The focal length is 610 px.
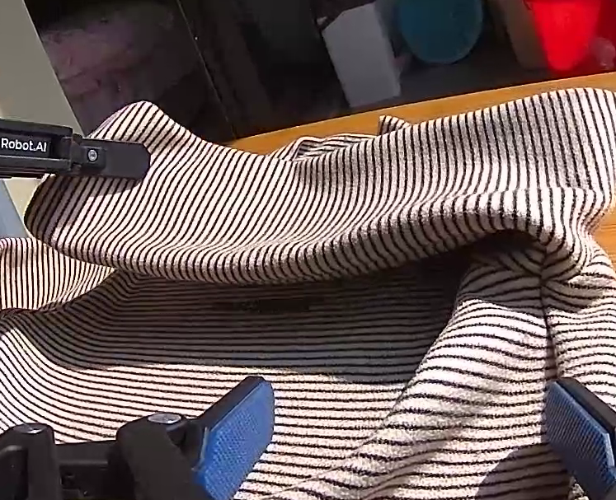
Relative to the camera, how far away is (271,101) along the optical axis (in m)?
1.99

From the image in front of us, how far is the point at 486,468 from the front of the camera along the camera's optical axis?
157mm

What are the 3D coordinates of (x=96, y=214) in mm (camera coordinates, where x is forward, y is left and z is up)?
(252, 91, 15)

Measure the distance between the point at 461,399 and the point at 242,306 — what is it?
0.412 feet

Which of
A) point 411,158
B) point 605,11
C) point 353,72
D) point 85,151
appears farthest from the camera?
point 353,72

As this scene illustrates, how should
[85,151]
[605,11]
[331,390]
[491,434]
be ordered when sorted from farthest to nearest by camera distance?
[605,11], [85,151], [331,390], [491,434]

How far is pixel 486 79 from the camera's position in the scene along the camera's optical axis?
1.93m

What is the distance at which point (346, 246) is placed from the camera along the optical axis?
22.0 centimetres

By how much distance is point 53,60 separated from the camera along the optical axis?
5.874 feet

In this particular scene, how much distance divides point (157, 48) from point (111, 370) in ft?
7.49

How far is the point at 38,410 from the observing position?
25.7 centimetres

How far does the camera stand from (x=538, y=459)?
0.15 meters

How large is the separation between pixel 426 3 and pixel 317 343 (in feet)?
7.44

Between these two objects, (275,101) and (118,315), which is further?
(275,101)

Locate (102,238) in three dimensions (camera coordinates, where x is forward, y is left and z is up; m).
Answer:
(0.250, 0.087, 0.005)

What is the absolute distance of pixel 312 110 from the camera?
2.24m

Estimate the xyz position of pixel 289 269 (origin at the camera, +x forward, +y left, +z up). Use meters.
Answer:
(0.229, 0.007, -0.007)

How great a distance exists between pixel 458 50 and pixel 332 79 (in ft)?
1.70

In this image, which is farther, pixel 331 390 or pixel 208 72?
pixel 208 72

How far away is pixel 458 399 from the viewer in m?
0.16

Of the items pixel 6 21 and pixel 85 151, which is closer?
pixel 85 151

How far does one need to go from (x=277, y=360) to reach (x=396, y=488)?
0.278 feet
